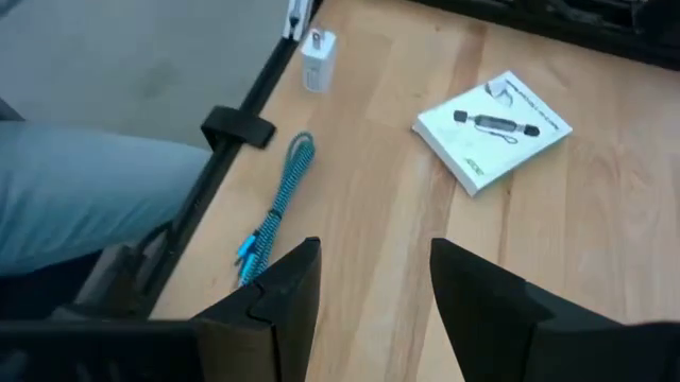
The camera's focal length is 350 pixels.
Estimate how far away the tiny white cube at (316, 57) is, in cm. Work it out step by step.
True size: about 5.4 cm
Edge pixels: (314, 91), (319, 29)
Size in the image = sqrt((319 - 314)^2 + (91 - 29)^2) = 62 px
Depth = focal length * true size / size in the image = 350 * 5.4 / 62 = 30.5 cm
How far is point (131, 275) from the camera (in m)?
0.220
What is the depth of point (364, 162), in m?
0.298
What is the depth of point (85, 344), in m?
0.035
